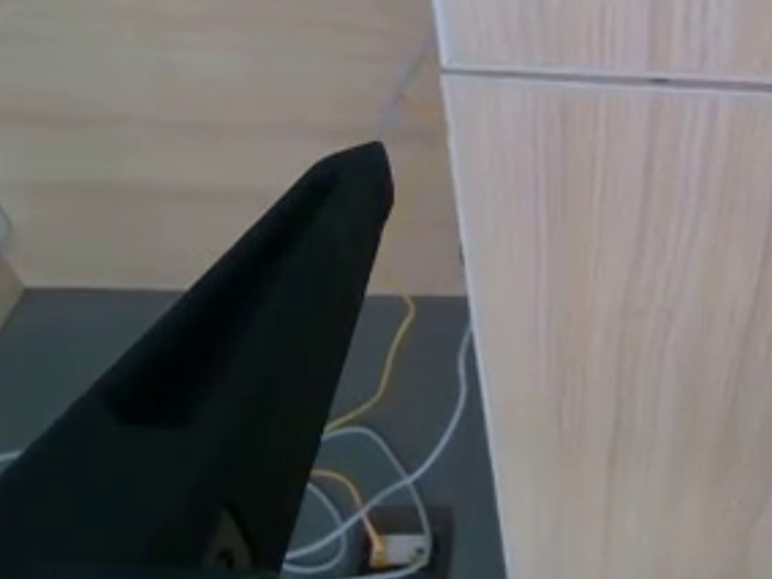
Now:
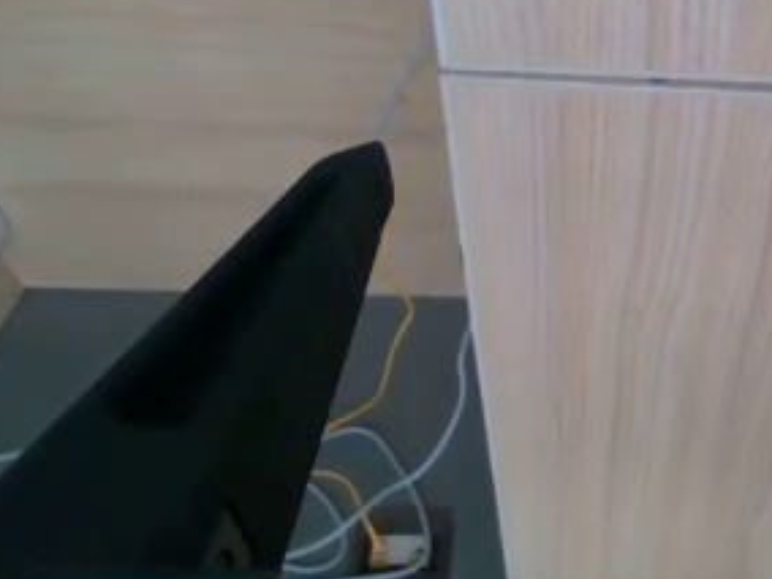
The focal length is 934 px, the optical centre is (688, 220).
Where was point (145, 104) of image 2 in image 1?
[145, 103]
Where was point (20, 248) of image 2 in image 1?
[21, 247]
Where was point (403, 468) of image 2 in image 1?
[404, 468]
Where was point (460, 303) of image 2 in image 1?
[461, 302]
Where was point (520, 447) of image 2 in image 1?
[521, 447]
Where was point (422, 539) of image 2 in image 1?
[423, 539]
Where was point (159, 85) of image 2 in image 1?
[159, 84]
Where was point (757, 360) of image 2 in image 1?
[758, 360]
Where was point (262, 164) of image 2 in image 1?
[262, 163]
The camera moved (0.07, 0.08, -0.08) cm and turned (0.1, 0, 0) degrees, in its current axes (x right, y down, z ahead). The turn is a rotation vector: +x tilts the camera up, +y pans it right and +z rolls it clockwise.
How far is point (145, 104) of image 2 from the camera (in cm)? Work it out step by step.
Same point in image 1: (145, 103)
Lens distortion: small
With the camera's turn undone = (145, 103) rotated by (-0.1, 0, 0) degrees = (145, 105)
Parallax in y = 105 - 104 = 1 px, too small to triangulate
Estimated depth ≈ 103.7 cm
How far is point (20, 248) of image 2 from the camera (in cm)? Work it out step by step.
Same point in image 1: (21, 247)
Lens distortion: small
With the camera's turn undone = (21, 247) rotated by (-0.1, 0, 0) degrees = (21, 249)
Parallax in x = 21 - 20 = 1 px, too small to triangulate
Estimated depth ≈ 120.9 cm
